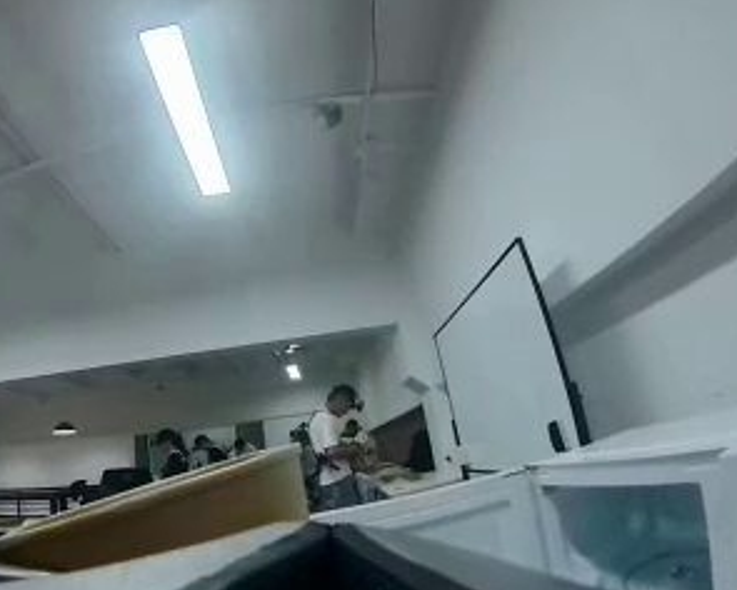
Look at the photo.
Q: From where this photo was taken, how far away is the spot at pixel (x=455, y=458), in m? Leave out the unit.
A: 2.187
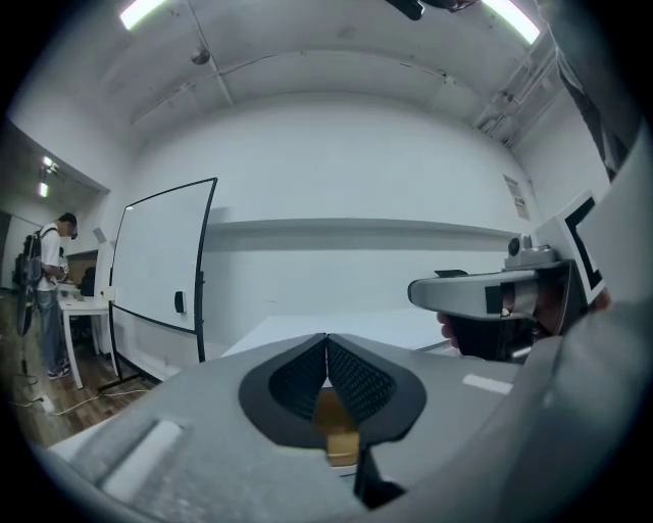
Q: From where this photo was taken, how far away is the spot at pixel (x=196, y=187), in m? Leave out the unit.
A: 0.759
